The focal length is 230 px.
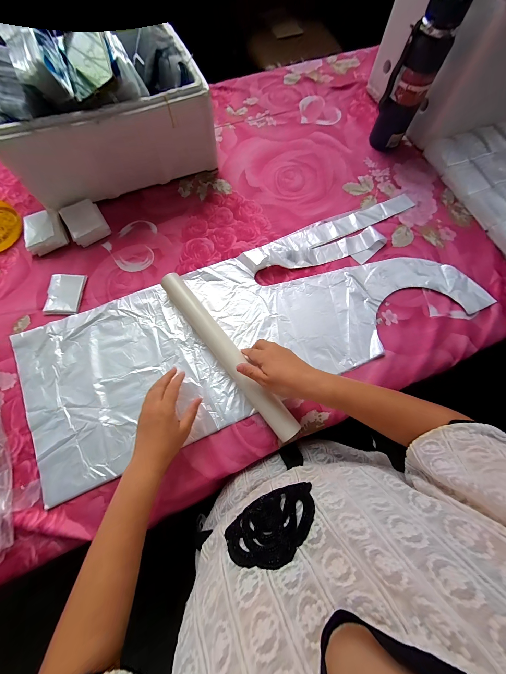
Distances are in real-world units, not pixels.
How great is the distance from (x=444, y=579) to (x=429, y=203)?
2.216ft

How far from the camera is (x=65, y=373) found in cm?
41.7

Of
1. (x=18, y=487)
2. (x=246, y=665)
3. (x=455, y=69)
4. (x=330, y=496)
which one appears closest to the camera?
(x=246, y=665)

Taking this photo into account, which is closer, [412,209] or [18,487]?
[18,487]

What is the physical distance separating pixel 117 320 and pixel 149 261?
0.466 feet

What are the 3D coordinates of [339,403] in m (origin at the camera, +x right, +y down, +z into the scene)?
(0.116, 0.088, 0.308)

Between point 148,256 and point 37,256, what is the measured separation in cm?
22.6

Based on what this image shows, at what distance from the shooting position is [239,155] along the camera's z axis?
597 mm

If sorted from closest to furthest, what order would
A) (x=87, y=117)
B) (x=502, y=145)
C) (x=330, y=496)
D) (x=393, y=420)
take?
(x=330, y=496)
(x=393, y=420)
(x=87, y=117)
(x=502, y=145)

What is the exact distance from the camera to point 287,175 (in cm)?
57.3

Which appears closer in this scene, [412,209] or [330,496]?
[330,496]

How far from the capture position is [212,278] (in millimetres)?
481

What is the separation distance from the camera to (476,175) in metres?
0.54

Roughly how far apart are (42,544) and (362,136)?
105.5 centimetres

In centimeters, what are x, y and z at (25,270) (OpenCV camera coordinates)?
(-46.3, -13.5, 48.3)

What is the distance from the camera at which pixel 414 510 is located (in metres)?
0.20

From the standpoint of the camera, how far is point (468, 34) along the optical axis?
43.3 centimetres

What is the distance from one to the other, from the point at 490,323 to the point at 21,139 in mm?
902

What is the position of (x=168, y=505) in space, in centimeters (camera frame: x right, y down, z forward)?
(-13.4, 26.9, 36.9)

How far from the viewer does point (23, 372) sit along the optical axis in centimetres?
41.3

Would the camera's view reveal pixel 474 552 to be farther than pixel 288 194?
No

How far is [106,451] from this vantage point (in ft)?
1.24

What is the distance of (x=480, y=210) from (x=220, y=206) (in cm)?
57.9
